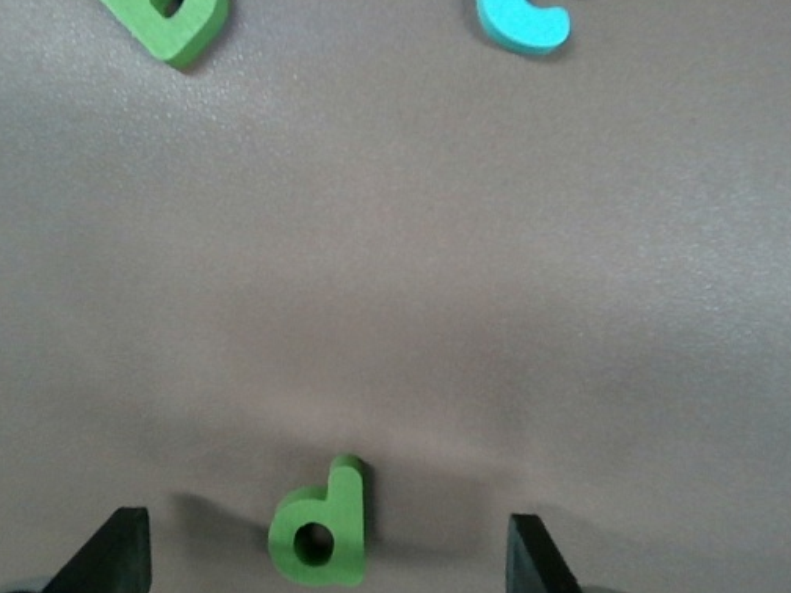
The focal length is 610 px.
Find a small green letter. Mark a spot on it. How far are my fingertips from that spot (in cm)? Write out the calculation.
Where the fingertips would meet: pixel (329, 542), depth ≈ 16.4 cm
Small green letter: pixel (319, 524), depth ≈ 15.7 cm
Ahead = object depth - fingertip depth = 15.7 - 16.4 = -0.7 cm
Right of the fingertips ≈ -0.2 cm
Down from the fingertips ≈ -0.7 cm
Straight-line distance = √(ahead² + right² + down²) = √((-0.7)² + (-0.2)² + (-0.7)²) = 1.0 cm
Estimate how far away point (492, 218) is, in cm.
14.3
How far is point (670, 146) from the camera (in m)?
0.138
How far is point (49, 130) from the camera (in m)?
0.144
